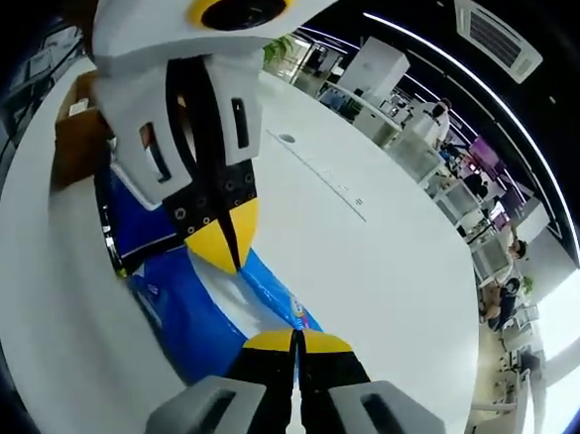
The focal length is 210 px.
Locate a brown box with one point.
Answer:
(78,144)

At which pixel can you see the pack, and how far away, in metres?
(194, 307), 0.104 metres

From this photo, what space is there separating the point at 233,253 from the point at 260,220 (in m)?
0.132

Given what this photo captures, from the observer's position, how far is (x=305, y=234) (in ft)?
0.887

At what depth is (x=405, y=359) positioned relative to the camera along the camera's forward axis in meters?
0.194

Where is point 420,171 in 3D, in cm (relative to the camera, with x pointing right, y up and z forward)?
(117.9, 43.0, 160.2)

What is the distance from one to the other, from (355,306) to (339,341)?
6.33 inches

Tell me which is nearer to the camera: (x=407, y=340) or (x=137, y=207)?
(x=137, y=207)

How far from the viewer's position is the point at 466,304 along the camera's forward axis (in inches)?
14.03

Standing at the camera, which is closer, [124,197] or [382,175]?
[124,197]

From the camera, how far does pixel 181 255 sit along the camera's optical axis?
0.396ft

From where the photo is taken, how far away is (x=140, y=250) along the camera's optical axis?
0.141 meters

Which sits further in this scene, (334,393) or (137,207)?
(137,207)

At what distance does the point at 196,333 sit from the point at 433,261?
0.494 meters

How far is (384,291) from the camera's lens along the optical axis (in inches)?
10.29

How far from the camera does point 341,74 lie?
4560 millimetres

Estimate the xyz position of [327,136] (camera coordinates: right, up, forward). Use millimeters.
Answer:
(112, 246, 592)

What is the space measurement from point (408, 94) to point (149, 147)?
7240 millimetres

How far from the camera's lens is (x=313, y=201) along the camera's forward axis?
0.327 metres
